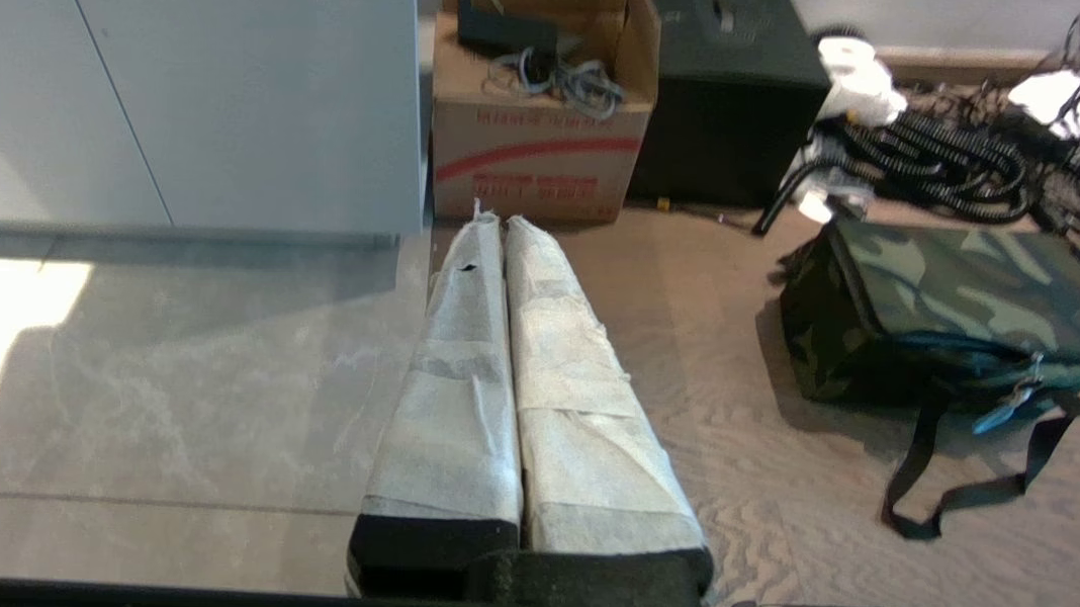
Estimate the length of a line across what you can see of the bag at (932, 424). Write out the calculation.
True size ≈ 37.8 cm
Edge pixels: (932, 229), (932, 537)
Size in pixels = 537 − 229 = 308 px
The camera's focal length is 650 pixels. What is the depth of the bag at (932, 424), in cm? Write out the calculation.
Depth = focal length × true size ÷ size in pixels = 650 × 37.8 ÷ 308 = 79.8 cm
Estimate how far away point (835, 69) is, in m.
1.177
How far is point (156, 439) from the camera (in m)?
0.824
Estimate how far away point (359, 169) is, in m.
0.822
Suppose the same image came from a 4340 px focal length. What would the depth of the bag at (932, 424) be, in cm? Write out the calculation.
Depth = focal length × true size ÷ size in pixels = 4340 × 37.8 ÷ 308 = 532.6 cm
